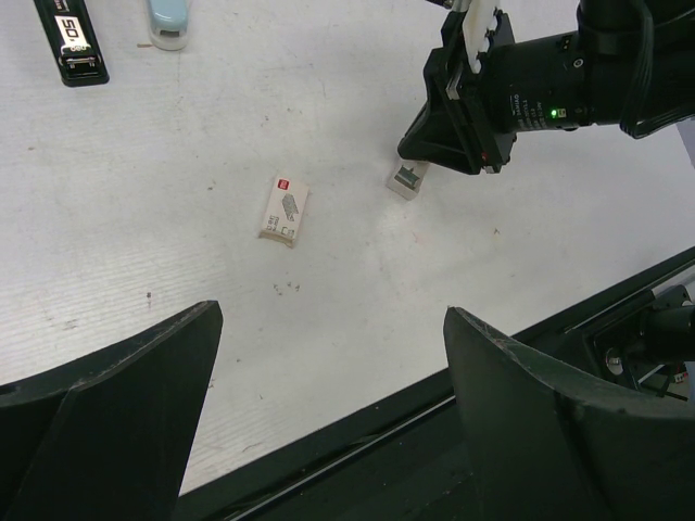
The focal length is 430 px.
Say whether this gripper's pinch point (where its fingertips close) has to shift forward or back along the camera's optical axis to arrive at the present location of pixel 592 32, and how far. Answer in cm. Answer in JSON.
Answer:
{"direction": "forward", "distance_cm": 6.8}

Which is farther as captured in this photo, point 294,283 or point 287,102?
point 287,102

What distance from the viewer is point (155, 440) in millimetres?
101

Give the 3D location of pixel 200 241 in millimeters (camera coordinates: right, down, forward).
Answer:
(-114, -19, 336)

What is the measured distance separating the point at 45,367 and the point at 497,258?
405 millimetres

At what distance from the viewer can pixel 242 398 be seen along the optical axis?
0.33 meters

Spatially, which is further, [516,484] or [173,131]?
[173,131]

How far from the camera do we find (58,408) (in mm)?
67

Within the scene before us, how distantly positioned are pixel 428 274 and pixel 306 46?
250mm

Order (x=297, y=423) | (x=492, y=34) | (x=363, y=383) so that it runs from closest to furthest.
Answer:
(x=492, y=34), (x=297, y=423), (x=363, y=383)

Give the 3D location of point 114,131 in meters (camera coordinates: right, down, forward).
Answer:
(-0.178, -0.103, 0.327)

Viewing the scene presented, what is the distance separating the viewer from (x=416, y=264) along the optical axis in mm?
409

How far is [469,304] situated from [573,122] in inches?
8.21

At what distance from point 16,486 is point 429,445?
360 millimetres

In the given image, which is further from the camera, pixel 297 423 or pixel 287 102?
pixel 287 102

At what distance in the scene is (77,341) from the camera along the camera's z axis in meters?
0.29

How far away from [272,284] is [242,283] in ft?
0.08

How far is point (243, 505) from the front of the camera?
31.3cm

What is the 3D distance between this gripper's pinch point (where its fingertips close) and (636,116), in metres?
0.21

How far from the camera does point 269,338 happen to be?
34.2 centimetres

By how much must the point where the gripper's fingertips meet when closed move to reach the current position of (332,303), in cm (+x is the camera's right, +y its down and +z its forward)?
(-0.6, 1.6, 21.9)

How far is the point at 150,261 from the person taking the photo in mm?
319

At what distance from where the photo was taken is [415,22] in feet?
1.55

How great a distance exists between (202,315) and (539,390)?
9.7 cm

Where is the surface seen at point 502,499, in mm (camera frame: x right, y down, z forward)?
(35, 52, 94)

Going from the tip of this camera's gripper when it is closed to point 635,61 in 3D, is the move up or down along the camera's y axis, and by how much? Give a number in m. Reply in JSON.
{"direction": "up", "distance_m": 0.121}

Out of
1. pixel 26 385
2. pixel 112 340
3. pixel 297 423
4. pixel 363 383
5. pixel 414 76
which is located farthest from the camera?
pixel 414 76
